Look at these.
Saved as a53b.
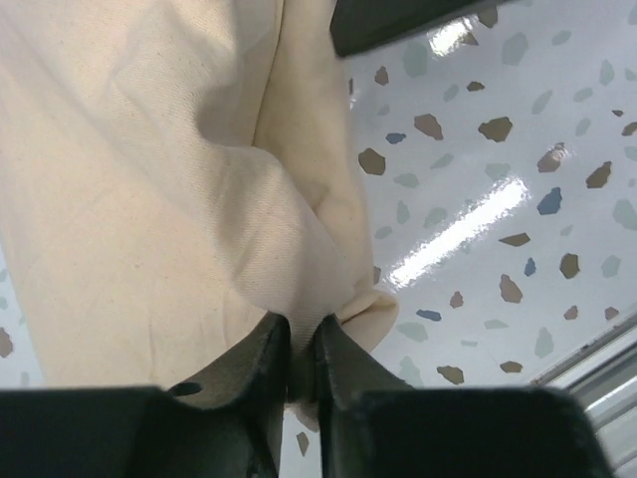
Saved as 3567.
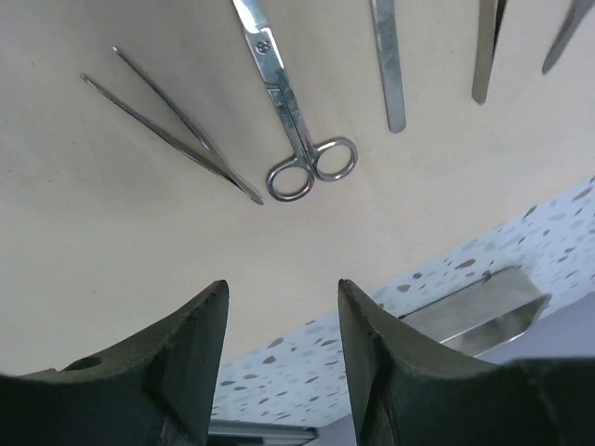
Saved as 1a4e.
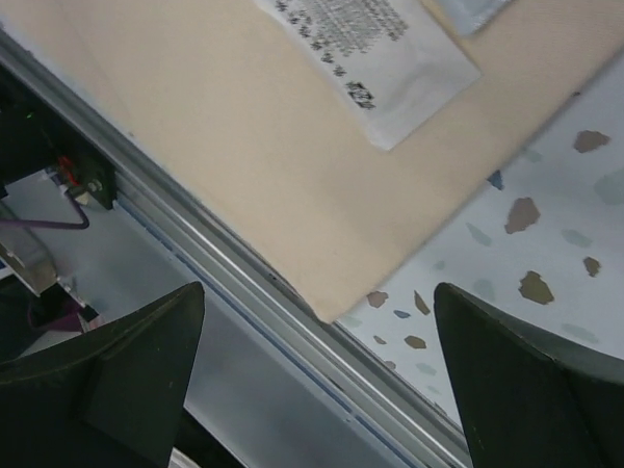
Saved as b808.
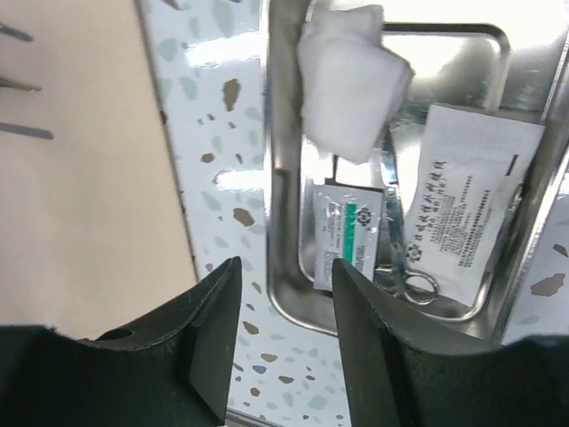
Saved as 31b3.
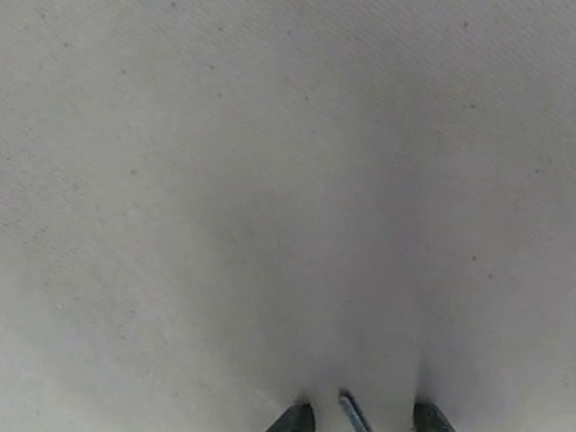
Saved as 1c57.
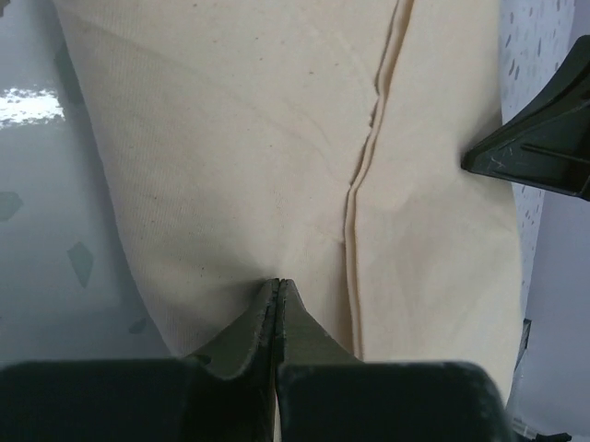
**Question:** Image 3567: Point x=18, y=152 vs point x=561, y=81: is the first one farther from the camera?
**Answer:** no

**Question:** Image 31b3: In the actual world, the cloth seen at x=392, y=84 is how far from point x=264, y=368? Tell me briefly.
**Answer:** It comes to 0.063 metres.

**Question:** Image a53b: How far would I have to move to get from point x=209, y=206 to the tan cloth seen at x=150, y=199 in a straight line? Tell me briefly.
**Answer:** The distance is about 0.075 metres.

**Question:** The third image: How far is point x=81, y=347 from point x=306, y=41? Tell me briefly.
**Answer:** Around 0.157 metres, point to point.

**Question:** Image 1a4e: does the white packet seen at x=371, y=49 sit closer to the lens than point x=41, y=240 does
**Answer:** yes

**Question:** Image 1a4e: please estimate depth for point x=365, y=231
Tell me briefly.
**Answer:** It's about 0.235 metres away.

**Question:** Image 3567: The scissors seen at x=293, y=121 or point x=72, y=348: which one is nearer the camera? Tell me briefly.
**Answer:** The scissors seen at x=293, y=121 sits closer.

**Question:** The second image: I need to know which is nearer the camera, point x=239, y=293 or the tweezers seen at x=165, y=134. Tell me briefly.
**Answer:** Going with the tweezers seen at x=165, y=134.

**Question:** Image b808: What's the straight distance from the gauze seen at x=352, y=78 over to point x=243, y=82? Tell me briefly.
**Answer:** They're about 0.091 metres apart.

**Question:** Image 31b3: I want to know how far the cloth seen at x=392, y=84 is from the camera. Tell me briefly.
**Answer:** It's 0.106 metres away.

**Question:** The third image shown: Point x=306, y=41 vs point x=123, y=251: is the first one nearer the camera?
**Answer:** yes

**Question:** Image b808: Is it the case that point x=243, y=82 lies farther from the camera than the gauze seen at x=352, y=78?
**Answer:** yes

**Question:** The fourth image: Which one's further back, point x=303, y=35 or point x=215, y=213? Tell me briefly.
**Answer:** Point x=215, y=213 is farther.

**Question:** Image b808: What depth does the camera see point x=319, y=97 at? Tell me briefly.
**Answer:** Roughly 0.230 metres from the viewpoint.

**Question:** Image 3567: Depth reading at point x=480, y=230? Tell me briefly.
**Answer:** I'd say 0.315 metres.

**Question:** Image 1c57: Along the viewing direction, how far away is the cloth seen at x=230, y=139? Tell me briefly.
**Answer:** Estimated at 0.126 metres.

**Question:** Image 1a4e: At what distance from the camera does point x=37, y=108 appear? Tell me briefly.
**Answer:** Around 0.409 metres.

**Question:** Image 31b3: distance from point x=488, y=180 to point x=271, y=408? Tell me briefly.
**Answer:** Close to 0.066 metres.

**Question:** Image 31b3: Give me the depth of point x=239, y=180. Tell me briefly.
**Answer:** Close to 0.118 metres.

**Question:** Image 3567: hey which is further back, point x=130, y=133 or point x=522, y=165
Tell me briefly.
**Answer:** point x=522, y=165

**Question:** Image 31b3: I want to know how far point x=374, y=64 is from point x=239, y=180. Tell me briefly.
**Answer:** ~0.029 metres

